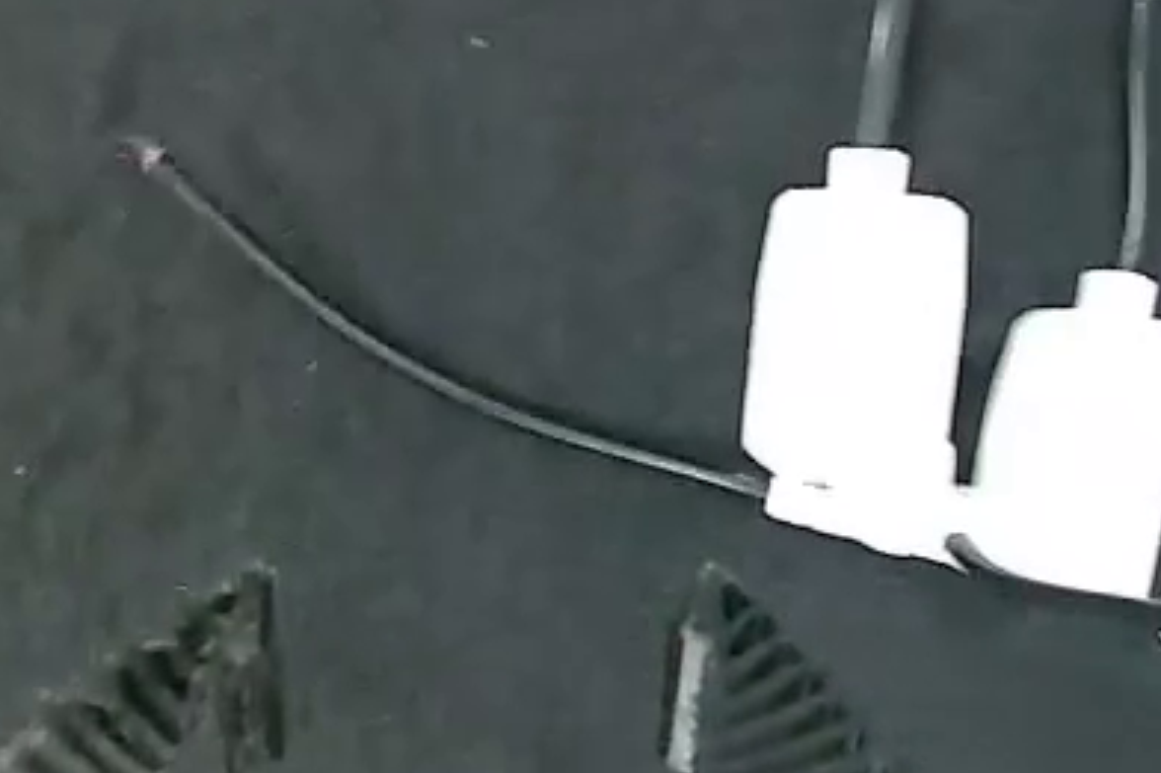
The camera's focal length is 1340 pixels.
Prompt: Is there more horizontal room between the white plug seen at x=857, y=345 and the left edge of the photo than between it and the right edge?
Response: Yes.

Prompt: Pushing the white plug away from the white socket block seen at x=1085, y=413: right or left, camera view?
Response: Left.

